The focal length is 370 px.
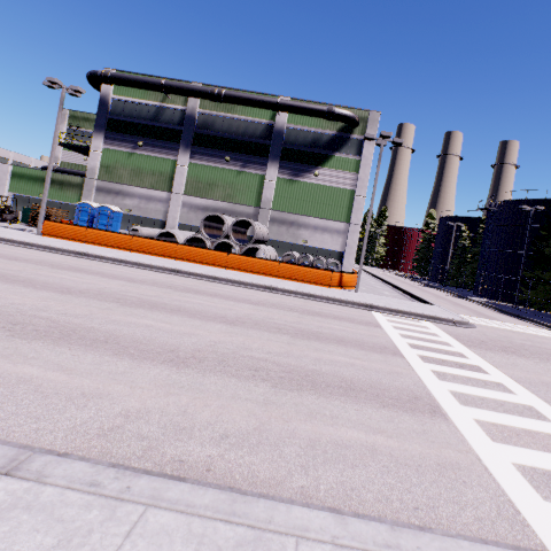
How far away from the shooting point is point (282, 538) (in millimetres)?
3119

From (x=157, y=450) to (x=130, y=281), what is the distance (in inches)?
460

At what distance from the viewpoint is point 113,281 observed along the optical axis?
48.0 feet

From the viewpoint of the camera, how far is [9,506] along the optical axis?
124 inches

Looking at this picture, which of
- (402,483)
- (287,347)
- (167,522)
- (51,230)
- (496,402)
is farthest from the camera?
(51,230)

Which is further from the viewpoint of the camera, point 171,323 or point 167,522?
point 171,323

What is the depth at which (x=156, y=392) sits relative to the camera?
5993 mm

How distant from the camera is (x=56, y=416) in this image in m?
4.97

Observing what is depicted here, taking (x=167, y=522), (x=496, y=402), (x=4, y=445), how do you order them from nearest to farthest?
1. (x=167, y=522)
2. (x=4, y=445)
3. (x=496, y=402)

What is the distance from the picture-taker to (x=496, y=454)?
18.0 feet

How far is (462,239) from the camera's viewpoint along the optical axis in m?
57.1

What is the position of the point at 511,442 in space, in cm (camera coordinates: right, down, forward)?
(391, 274, 595)

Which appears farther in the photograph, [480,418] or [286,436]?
[480,418]

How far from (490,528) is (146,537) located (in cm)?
343

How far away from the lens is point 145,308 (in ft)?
36.9

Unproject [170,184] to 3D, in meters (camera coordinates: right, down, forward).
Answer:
(-9.24, -8.30, 33.34)

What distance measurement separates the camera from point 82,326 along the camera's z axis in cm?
864

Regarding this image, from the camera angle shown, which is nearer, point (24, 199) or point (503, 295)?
point (24, 199)

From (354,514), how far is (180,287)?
13043 mm

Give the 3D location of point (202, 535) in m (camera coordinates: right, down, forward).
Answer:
(-0.54, 1.98, 3.07)

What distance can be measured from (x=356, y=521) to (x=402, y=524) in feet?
2.31

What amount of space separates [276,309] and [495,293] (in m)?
38.1

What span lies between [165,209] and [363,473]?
32026 millimetres
